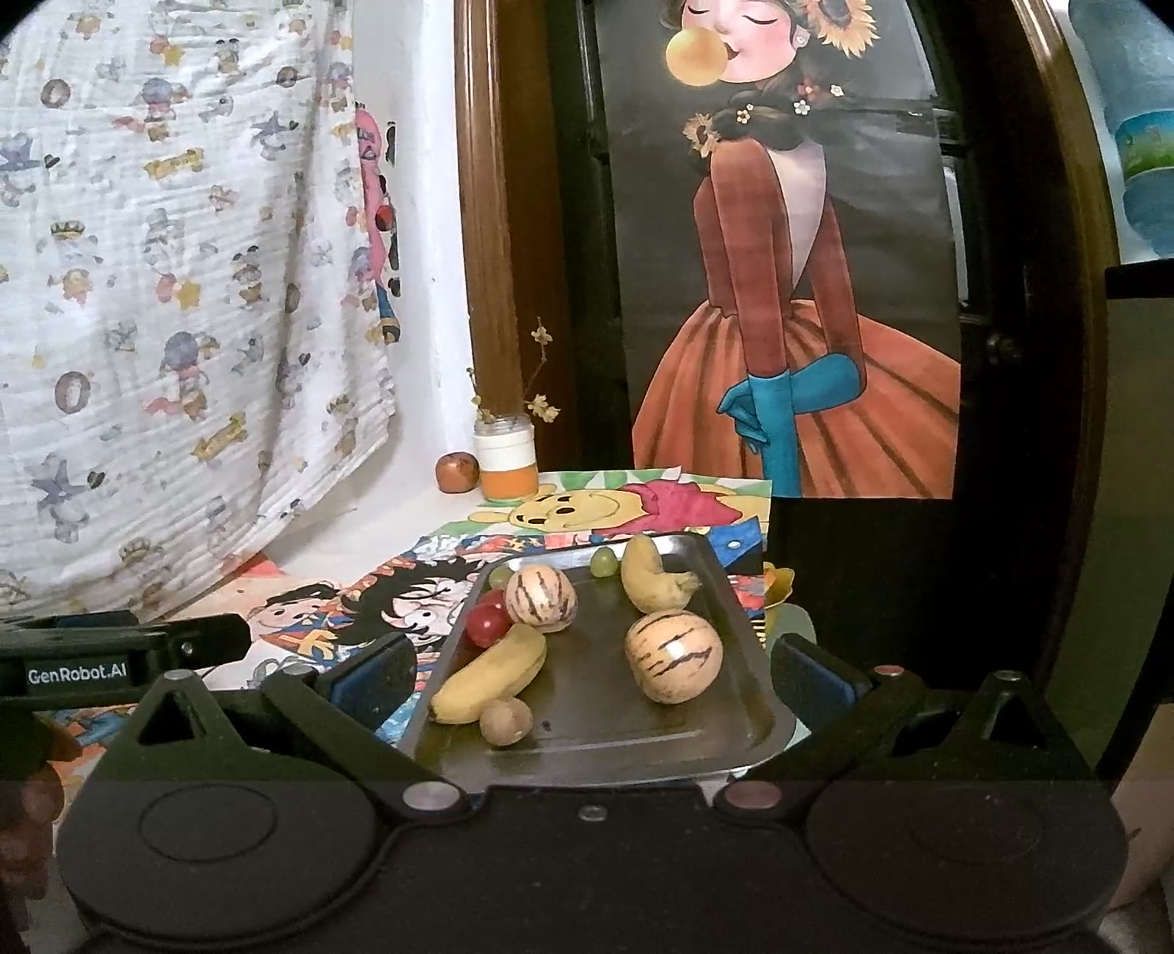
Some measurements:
<question>Of the larger striped melon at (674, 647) and the small brown round fruit at (507, 720), which object has the smaller physical size?</question>
<answer>small brown round fruit</answer>
<question>Direction check: does moving the larger striped melon to the red tomato at (486, 624) mean going left or right in the image?</question>
<answer>left</answer>
<question>Going from the larger striped melon at (674, 647) to the metal tray at (596, 730), what are the camera-frame left/right, up/down and forward/back distances? (Unit: metres) Positive means left and up and forward.</question>
<answer>[0.039, -0.049, 0.009]</answer>
<question>Considering the location of the small brown round fruit at (507, 720), what displacement along the camera's left/right, up/down and forward/back would the red tomato at (486, 624) need to reach it? (Unit: metres) Positive means left and up and forward.</question>
<answer>[-0.029, -0.029, -0.104]</answer>
